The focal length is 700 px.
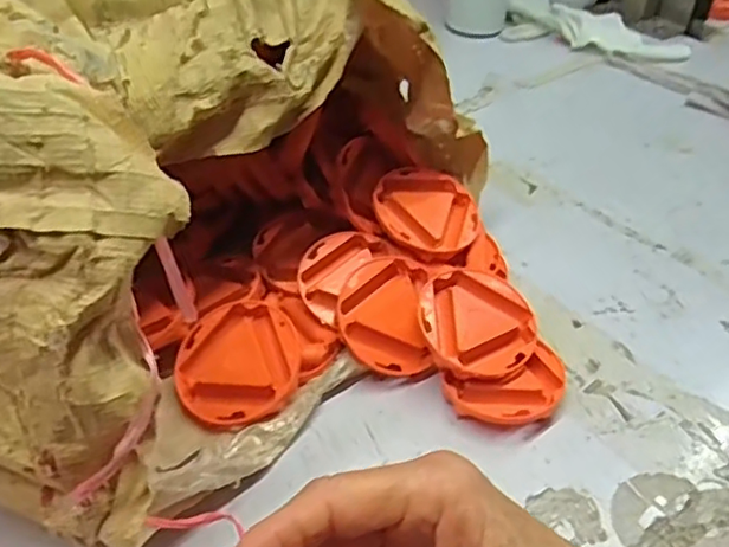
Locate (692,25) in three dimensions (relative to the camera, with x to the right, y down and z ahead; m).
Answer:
(0.384, -0.290, 0.814)

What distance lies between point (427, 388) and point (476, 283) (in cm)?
6.3

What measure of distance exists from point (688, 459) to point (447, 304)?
141 millimetres

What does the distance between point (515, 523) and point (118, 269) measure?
145mm

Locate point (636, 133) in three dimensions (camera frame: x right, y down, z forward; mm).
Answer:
(241, -124, 618)

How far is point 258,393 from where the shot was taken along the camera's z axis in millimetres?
344

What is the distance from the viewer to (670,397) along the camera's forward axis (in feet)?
1.213

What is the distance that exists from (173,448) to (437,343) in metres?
0.138

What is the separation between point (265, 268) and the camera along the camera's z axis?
408 mm

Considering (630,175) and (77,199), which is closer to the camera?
(77,199)

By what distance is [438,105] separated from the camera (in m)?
0.389

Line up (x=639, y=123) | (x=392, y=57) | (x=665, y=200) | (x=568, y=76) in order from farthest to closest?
1. (x=568, y=76)
2. (x=639, y=123)
3. (x=665, y=200)
4. (x=392, y=57)

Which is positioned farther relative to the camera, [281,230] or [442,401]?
[281,230]

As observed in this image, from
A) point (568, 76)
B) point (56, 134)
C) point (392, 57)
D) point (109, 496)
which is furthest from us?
point (568, 76)

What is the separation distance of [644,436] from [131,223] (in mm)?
270

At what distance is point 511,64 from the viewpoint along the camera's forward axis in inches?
30.58

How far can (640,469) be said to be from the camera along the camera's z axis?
0.336 metres

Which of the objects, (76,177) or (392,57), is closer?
(76,177)

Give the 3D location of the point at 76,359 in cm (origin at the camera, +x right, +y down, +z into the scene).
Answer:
(-8.5, 2.5, 21.1)

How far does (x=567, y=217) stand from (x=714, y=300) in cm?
11.6

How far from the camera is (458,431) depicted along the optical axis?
0.348 meters

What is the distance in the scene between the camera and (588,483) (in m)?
0.326

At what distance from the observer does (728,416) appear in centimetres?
36.0
